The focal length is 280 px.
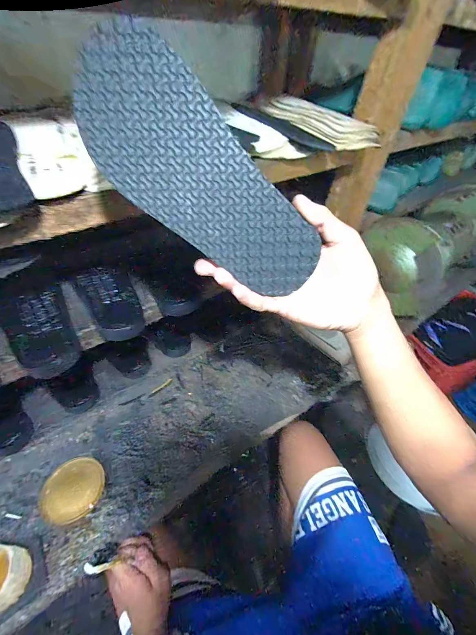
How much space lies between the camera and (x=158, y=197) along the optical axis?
0.762 ft

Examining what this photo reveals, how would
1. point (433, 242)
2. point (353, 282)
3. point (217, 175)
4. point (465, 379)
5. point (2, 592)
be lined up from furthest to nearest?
point (465, 379) → point (433, 242) → point (2, 592) → point (353, 282) → point (217, 175)

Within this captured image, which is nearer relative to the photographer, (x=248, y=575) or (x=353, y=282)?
(x=353, y=282)

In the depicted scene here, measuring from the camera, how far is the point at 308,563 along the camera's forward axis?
0.497 m

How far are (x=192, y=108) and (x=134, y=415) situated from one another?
21.41 inches

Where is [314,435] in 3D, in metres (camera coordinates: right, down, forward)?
(0.187, 0.288, 0.690)

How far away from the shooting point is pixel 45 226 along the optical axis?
317 millimetres

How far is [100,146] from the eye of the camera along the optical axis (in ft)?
0.716

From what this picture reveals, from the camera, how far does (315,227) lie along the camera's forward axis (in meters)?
0.252

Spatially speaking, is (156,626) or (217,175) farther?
(156,626)

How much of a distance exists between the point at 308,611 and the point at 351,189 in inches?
31.33

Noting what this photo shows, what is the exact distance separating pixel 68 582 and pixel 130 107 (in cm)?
59.4

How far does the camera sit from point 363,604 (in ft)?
1.495

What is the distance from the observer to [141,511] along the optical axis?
1.559ft

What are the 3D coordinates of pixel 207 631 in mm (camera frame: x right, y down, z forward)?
(-45, 469, 423)

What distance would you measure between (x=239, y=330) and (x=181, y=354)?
15.3cm

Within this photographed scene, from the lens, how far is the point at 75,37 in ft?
1.492

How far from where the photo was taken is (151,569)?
417 millimetres

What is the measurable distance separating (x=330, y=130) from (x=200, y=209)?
0.389 meters

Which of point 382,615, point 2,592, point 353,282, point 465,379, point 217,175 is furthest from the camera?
point 465,379

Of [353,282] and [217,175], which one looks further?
[353,282]

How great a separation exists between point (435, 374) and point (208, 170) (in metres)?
1.289

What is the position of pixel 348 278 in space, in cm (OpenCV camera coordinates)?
(10.5, -3.7, 26.8)
